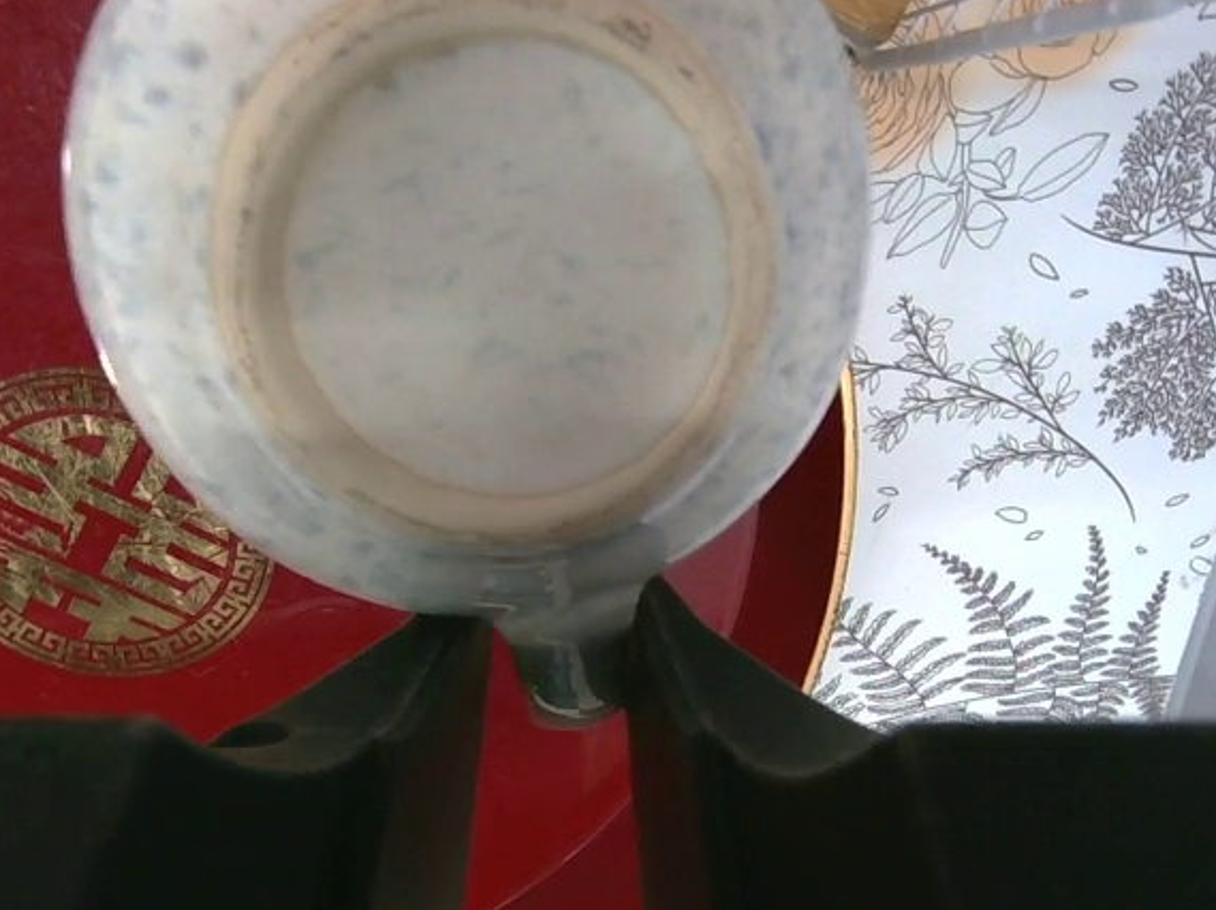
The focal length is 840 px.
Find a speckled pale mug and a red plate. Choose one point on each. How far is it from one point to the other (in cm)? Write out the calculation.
Speckled pale mug: pixel (469, 244), depth ≈ 9.1 cm
Red plate: pixel (60, 584), depth ≈ 17.5 cm
Offset across the image ≈ 10.7 cm
Depth offset = 17.5 - 9.1 = 8.4 cm
Straight-line distance = √(offset across the image² + depth offset²) = √(10.7² + 8.4²) = 13.6 cm
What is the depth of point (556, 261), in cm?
9.3
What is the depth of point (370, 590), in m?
0.11
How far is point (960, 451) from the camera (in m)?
0.19
